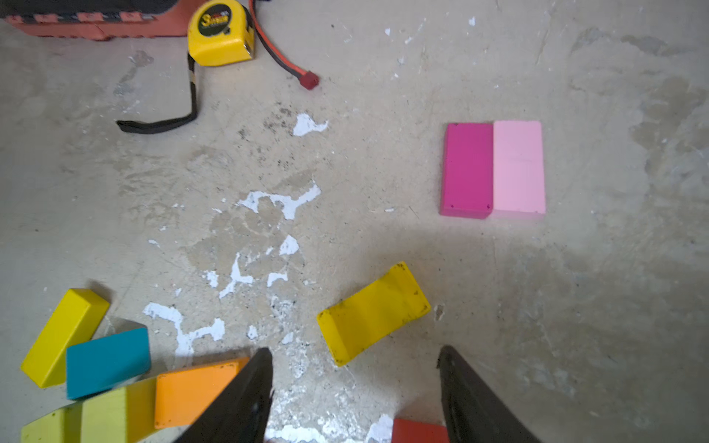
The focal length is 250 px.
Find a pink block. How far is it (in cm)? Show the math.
Location: (466, 189)
Edges: (465, 216), (472, 123)
Size in the image = sqrt((472 - 465)**2 + (216 - 123)**2) = 93 px
True size ~ 6.1 cm
Depth = focal length * true size / size in the image = 250 * 6.1 / 93 = 16.4 cm
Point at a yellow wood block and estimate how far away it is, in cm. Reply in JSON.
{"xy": [367, 316], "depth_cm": 15.0}
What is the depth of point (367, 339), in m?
0.145
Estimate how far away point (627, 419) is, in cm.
12.7
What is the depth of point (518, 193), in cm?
15.2
